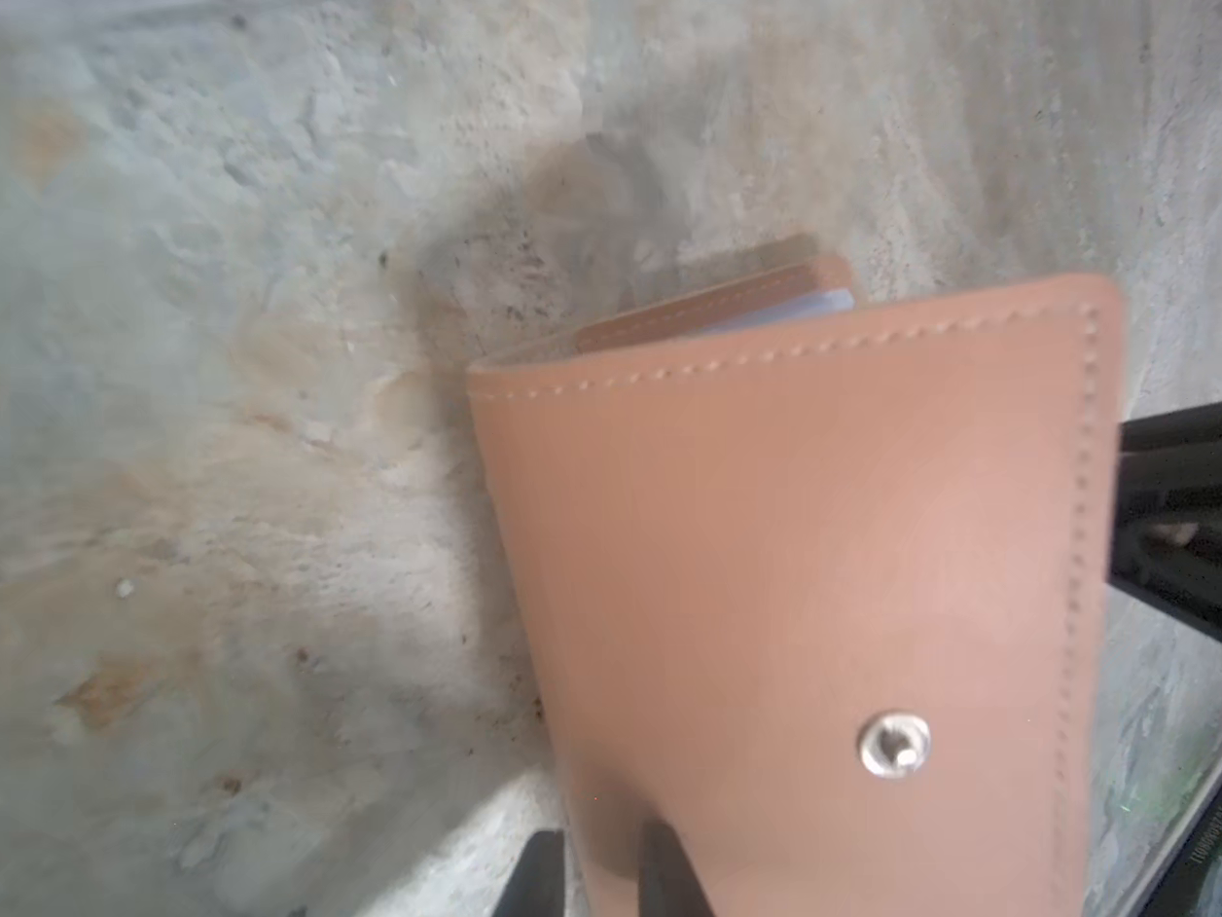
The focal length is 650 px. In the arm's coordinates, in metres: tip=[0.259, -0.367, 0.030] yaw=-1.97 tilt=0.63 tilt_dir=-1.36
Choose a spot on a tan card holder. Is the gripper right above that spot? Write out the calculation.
Tan card holder: at (805, 512)
Going straight down, the gripper lands at: (557, 814)
Error right in the picture: about 0.021 m
Error up in the picture: about 0.048 m
Picture right, in the arm's axes = (cos(yaw), sin(yaw)) = (cos(-1.97), sin(-1.97)) = (-0.389, -0.921)
Picture up, in the arm's axes = (-sin(yaw), cos(yaw)) = (0.921, -0.389)
Move = error right * picture right + error up * picture up = 0.021 * (-0.389, -0.921) + 0.048 * (0.921, -0.389) = (0.036, -0.038) m
Target = tip + move = (0.259, -0.367) + (0.036, -0.038) = (0.295, -0.405) m
Distance to move = sqrt(0.036^2 + (-0.038)^2) = 0.052 m
Lined up (within 0.02 m)? 0.052 >= 0.02, so no
